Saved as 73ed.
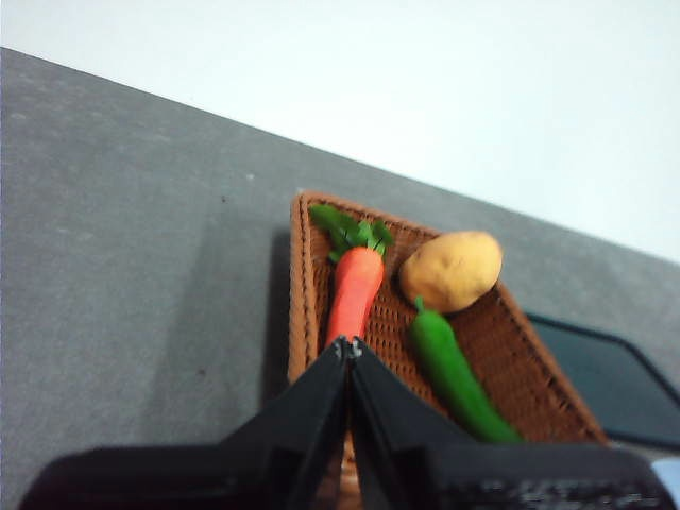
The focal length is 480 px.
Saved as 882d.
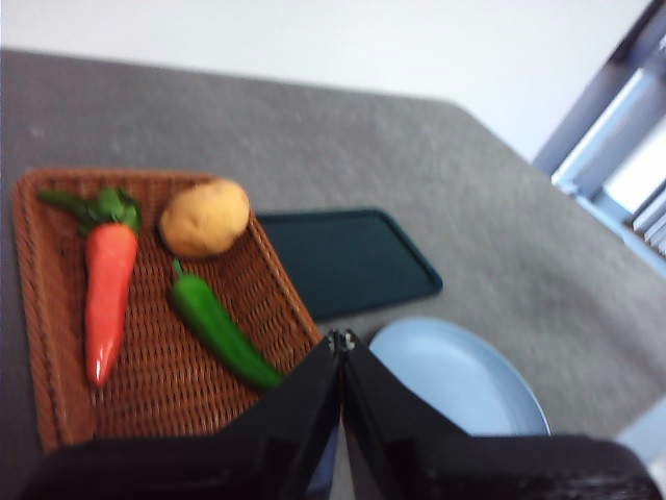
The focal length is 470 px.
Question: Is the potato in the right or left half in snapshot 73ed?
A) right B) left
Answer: A)

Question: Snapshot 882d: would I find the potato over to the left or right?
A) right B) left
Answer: B)

